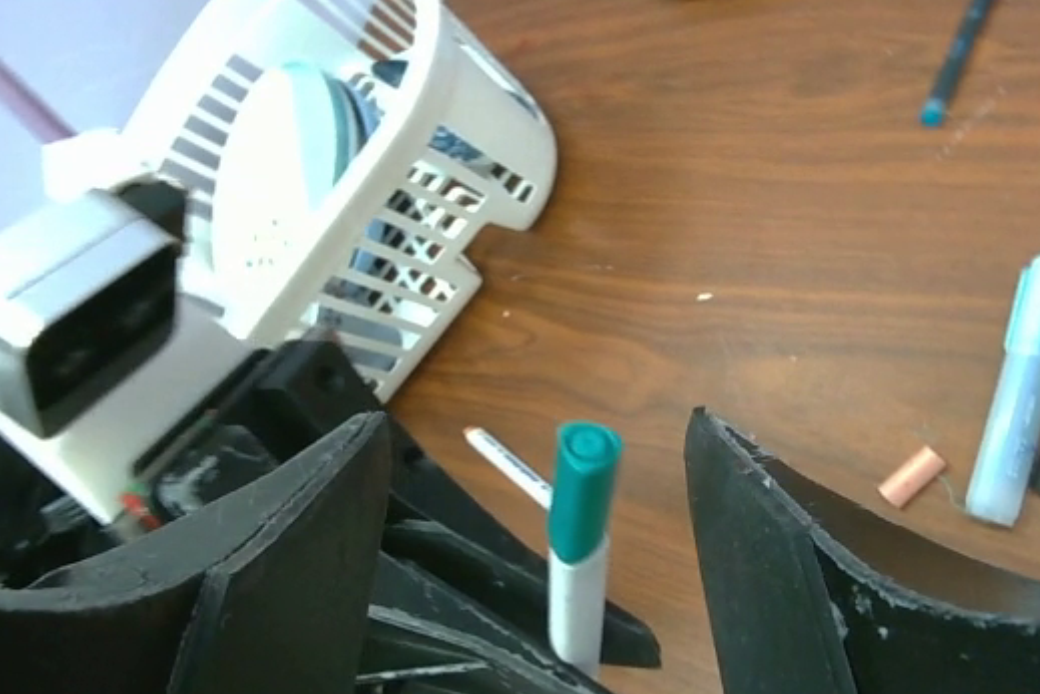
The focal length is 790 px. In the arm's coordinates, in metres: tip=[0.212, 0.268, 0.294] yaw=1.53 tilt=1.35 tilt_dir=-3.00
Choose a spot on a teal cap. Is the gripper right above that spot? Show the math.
Teal cap: at (590, 448)
Going straight down, the gripper lands at: (548, 435)
Error right in the picture: about 0.008 m
Error up in the picture: about -0.004 m
Picture right, in the arm's axes = (cos(yaw), sin(yaw)) = (cos(1.53), sin(1.53)) = (0.041, 0.999)
Picture up, in the arm's axes = (-sin(yaw), cos(yaw)) = (-0.999, 0.041)
Move = error right * picture right + error up * picture up = 0.008 * (0.041, 0.999) + (-0.004) * (-0.999, 0.041) = (0.004, 0.008) m
Goal = tip + move = (0.212, 0.268) + (0.004, 0.008) = (0.216, 0.276) m
Length of the move = sqrt(0.004^2 + 0.008^2) = 0.009 m
Lined up (within 0.02 m)? 0.009 < 0.02, so yes
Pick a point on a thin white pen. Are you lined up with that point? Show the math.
Thin white pen: at (505, 462)
Going straight down, the gripper lands at: (548, 435)
Error right in the picture: about -0.233 m
Error up in the picture: about 0.085 m, after correcting for the viewing angle (in raw pixels, the point is below the landing spot)
Picture right, in the arm's axes = (cos(yaw), sin(yaw)) = (cos(1.53), sin(1.53)) = (0.041, 0.999)
Picture up, in the arm's axes = (-sin(yaw), cos(yaw)) = (-0.999, 0.041)
Move = error right * picture right + error up * picture up = -0.233 * (0.041, 0.999) + 0.085 * (-0.999, 0.041) = (-0.094, -0.229) m
Goal = tip + move = (0.212, 0.268) + (-0.094, -0.229) = (0.118, 0.039) m
Length of the move = sqrt((-0.094)^2 + (-0.229)^2) = 0.248 m
Lined up (within 0.02 m)? 0.248 >= 0.02, so no
